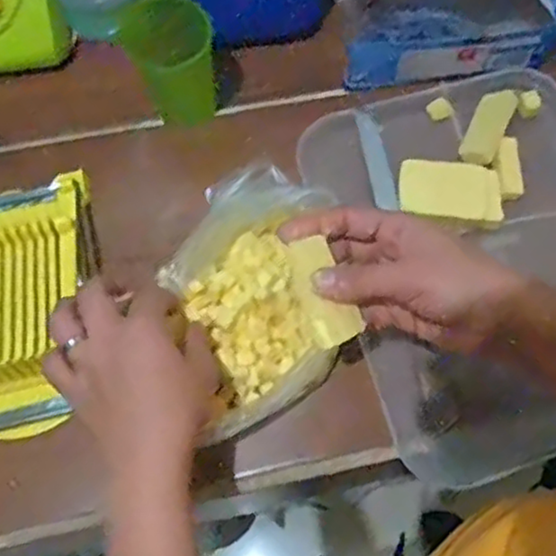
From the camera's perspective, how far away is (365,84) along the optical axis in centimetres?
58.4

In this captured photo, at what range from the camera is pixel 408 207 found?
52.6cm

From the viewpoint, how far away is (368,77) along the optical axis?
1.904 feet

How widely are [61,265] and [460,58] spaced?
37.0 cm

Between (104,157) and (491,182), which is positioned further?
(104,157)

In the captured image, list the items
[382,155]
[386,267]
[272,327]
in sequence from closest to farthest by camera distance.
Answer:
[386,267] → [272,327] → [382,155]

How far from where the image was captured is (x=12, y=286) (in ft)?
1.721

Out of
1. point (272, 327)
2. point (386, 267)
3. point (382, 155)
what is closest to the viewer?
point (386, 267)

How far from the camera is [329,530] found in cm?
128.2

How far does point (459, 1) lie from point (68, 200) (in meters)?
0.356

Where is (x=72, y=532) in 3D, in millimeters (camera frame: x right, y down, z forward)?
(-143, 178, 510)

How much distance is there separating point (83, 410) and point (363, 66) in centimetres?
35.3

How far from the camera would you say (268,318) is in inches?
19.43

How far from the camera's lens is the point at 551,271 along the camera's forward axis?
56.4cm

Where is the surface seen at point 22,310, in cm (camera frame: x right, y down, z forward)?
(-18.2, 2.3, 51.6)

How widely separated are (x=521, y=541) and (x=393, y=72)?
0.382 m

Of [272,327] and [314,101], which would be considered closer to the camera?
[272,327]

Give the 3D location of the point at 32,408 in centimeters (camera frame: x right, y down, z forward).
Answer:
(-17.1, 9.0, 50.6)

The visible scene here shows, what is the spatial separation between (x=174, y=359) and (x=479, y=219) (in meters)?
0.255

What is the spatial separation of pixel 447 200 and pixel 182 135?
0.782 feet

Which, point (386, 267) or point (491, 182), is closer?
point (386, 267)

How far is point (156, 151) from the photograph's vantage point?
60.1cm

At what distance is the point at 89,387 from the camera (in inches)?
17.03
